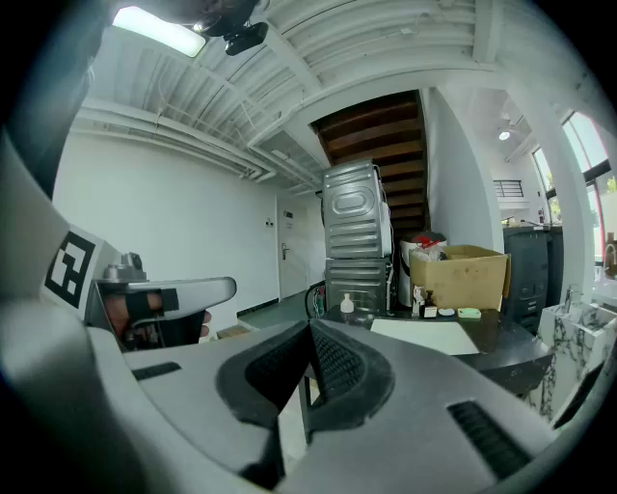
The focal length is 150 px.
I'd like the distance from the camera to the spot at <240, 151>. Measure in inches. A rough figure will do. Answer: 63 inches
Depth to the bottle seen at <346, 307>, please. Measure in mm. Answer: 810 millimeters
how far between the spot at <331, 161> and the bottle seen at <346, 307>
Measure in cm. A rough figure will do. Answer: 186 centimeters
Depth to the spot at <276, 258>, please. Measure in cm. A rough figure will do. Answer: 270 centimeters
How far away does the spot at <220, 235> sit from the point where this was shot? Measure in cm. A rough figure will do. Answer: 183 centimeters
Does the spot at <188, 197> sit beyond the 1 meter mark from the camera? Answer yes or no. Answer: Yes
